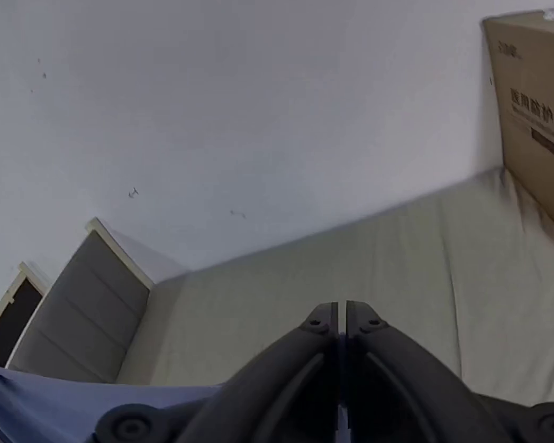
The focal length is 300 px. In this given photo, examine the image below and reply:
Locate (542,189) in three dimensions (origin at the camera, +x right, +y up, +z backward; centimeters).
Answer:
(70.5, 6.6, -58.5)

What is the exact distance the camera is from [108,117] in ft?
2.83

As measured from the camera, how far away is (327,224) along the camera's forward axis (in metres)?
1.02

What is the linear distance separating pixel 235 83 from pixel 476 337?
85.2 cm

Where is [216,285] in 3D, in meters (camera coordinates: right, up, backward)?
(-0.223, -0.232, -1.072)

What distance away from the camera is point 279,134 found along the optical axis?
0.84 metres

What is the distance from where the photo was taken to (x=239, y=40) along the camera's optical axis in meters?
0.69

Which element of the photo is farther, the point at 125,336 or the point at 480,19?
the point at 125,336

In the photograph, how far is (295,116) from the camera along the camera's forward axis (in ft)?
2.62

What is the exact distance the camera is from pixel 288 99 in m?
0.77

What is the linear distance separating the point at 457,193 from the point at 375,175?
275 mm

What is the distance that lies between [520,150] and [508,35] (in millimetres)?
341

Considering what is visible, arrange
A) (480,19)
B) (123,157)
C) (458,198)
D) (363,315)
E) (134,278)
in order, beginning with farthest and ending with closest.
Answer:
(134,278) > (123,157) > (458,198) > (480,19) > (363,315)

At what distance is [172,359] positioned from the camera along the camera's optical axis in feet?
2.92

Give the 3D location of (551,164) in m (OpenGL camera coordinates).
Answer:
(0.657, 0.120, -0.506)

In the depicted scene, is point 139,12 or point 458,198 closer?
point 139,12

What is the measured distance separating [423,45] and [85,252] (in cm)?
131.9

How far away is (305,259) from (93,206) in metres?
0.87

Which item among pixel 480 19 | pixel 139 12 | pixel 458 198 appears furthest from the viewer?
pixel 458 198

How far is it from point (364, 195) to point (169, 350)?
829mm

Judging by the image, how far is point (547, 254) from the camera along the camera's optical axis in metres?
0.52

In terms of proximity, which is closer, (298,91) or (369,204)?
(298,91)

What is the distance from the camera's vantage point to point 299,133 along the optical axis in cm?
82.9
